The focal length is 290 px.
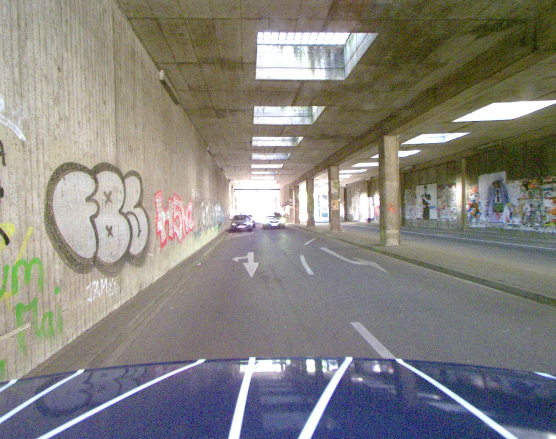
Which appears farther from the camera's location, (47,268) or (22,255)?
(47,268)

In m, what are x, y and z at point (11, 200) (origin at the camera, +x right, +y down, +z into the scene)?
(-2.42, -0.17, 2.36)

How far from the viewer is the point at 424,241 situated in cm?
1440

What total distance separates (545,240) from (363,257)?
9.79 meters

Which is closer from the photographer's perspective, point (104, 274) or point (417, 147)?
point (104, 274)

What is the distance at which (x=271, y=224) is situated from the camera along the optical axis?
24.8 meters

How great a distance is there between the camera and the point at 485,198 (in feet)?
57.1

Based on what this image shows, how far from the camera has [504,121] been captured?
11.9m

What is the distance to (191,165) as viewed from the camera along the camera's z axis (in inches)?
406

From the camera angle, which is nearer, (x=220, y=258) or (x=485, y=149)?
(x=220, y=258)

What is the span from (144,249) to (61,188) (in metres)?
2.64

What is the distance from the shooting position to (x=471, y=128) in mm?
12455

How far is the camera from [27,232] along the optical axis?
2.52 m

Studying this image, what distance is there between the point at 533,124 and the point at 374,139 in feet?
21.4

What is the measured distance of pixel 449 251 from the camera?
36.4ft

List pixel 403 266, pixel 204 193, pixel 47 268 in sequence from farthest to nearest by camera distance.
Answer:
pixel 204 193 > pixel 403 266 > pixel 47 268

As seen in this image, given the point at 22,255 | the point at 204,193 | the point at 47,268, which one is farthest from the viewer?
the point at 204,193

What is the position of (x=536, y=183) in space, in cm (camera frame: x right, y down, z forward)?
(1189, -169, 1448)

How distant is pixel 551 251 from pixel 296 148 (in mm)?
10777

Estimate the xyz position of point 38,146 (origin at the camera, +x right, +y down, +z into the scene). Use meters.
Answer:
(-2.45, -0.75, 2.68)

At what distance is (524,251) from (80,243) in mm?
13717

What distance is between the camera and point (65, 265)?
10.1 feet

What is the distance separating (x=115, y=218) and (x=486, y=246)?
14104mm
